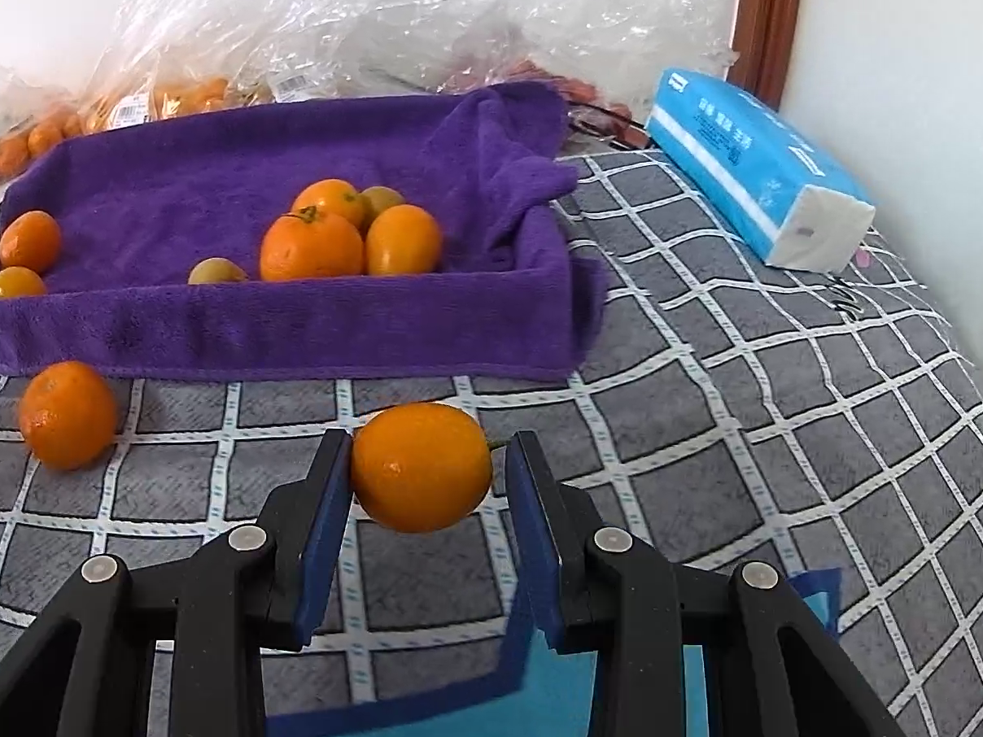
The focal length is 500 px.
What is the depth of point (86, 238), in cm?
24.9
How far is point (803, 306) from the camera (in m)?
0.20
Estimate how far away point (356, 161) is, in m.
0.30
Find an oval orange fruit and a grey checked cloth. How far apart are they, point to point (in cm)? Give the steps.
Oval orange fruit: pixel (404, 238), depth ≈ 19.7 cm
Grey checked cloth: pixel (797, 422), depth ≈ 15.1 cm
Offset in the image plane ≈ 16.6 cm
Depth offset = 19.7 - 15.1 = 4.6 cm
Total distance = √(offset in the image plane² + depth offset²) = √(16.6² + 4.6²) = 17.2 cm
